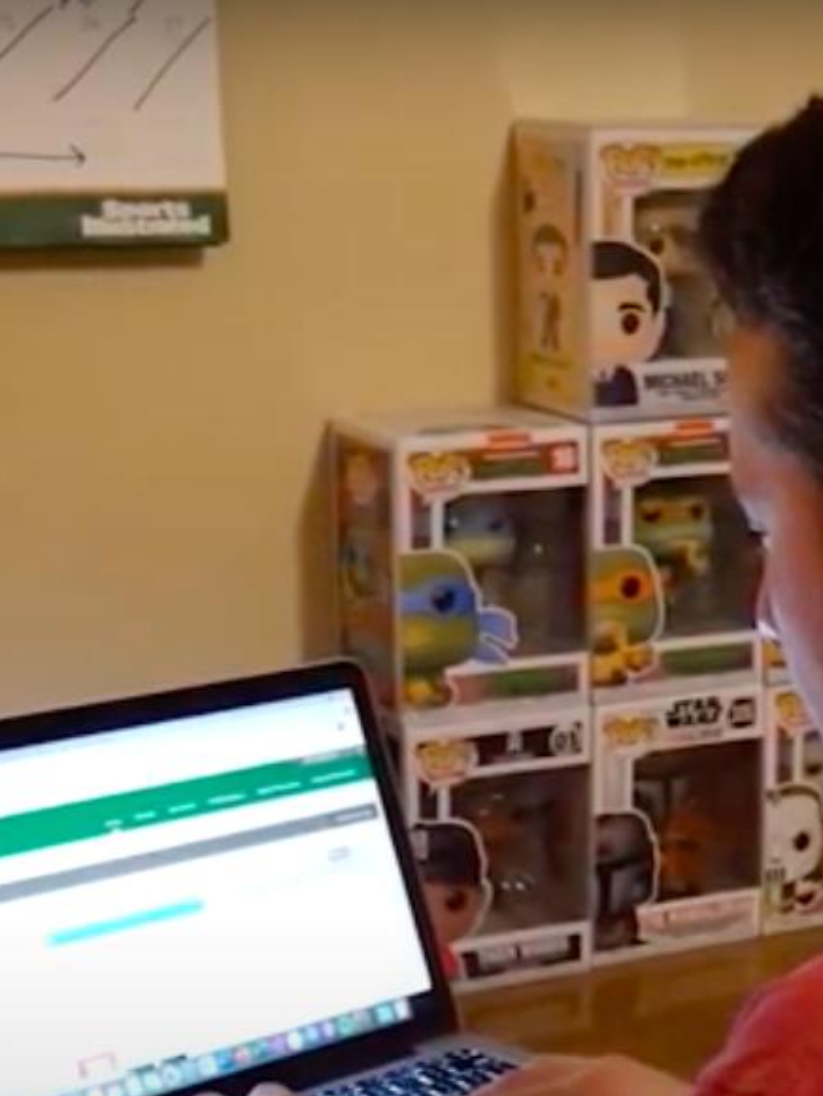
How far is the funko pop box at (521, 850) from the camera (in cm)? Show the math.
Edges: (494, 703), (494, 979)
True size ≈ 17.2 cm
Apparent size = 979 - 703 = 276 px
Focal length ≈ 2720 px
Depth = focal length * true size / apparent size = 2720 * 17.2 / 276 = 169.5 cm
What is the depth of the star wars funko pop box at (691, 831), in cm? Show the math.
Edges: (678, 680), (682, 946)
True size ≈ 17.0 cm
Apparent size = sqrt((682 - 678)^2 + (946 - 680)^2) = 266 px
Depth = focal length * true size / apparent size = 2720 * 17.0 / 266 = 173.8 cm
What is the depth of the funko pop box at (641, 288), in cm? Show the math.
Edges: (626, 124), (626, 416)
True size ≈ 18.0 cm
Apparent size = 416 - 124 = 292 px
Depth = focal length * true size / apparent size = 2720 * 18.0 / 292 = 167.7 cm
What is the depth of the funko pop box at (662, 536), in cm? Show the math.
Edges: (666, 420), (676, 680)
True size ≈ 16.4 cm
Apparent size = sqrt((676 - 666)^2 + (680 - 420)^2) = 260 px
Depth = focal length * true size / apparent size = 2720 * 16.4 / 260 = 171.6 cm
